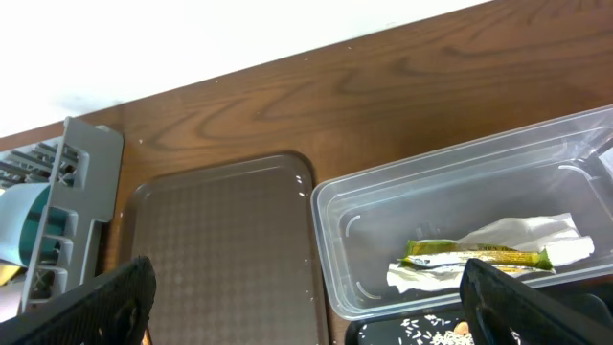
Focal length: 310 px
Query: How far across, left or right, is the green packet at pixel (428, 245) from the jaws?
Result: Should be 13.5 centimetres to the right.
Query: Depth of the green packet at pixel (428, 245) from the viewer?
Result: Close to 33.9 centimetres.
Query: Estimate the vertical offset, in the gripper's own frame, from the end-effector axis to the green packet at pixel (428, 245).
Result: The gripper should go 14.4 centimetres down.
